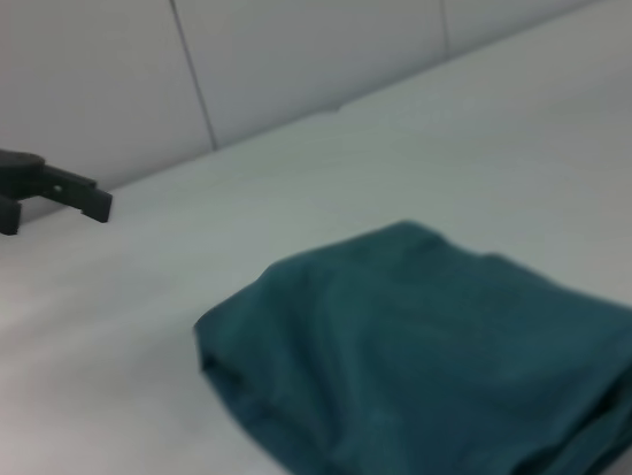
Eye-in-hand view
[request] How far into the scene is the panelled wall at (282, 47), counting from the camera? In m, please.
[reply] 0.884
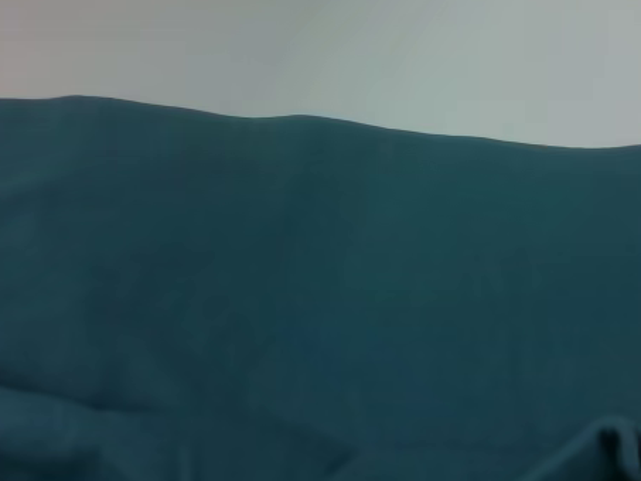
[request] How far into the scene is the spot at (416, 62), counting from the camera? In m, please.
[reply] 0.514
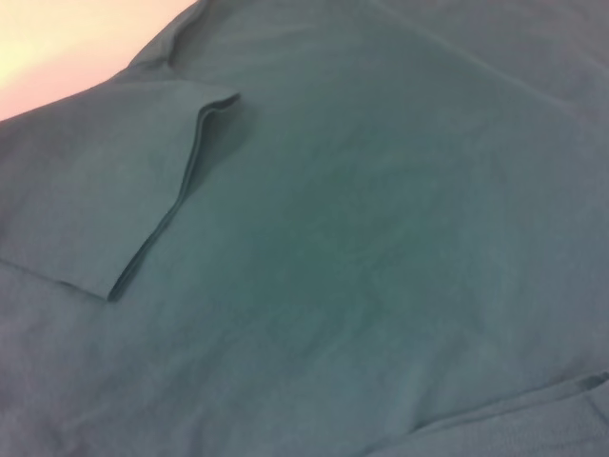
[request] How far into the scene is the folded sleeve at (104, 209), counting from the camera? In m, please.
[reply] 0.371
